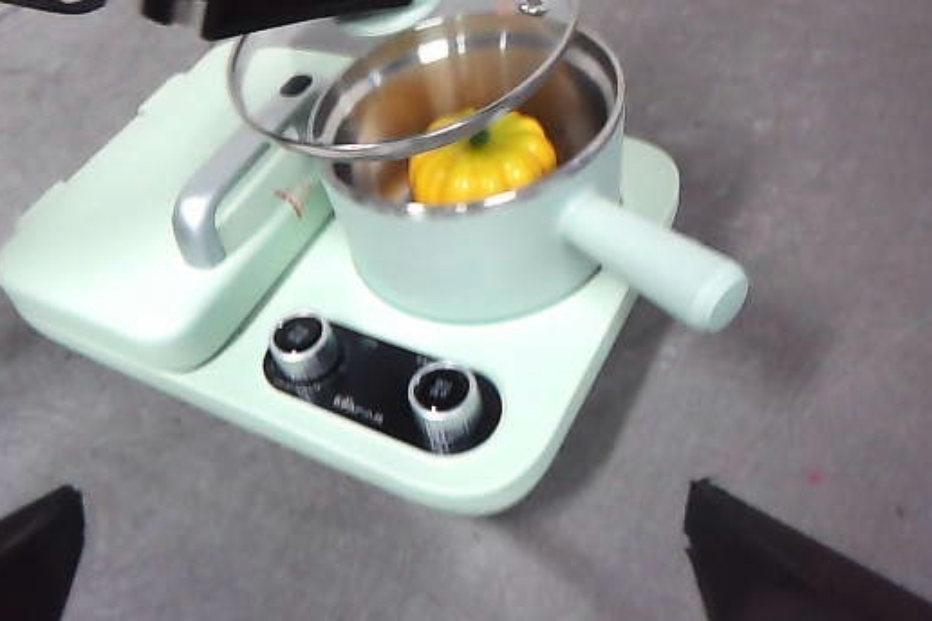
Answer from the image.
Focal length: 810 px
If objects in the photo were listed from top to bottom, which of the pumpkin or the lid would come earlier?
the lid
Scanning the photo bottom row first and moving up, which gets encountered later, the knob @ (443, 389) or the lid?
the lid
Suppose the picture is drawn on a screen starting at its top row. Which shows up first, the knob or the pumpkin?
the pumpkin
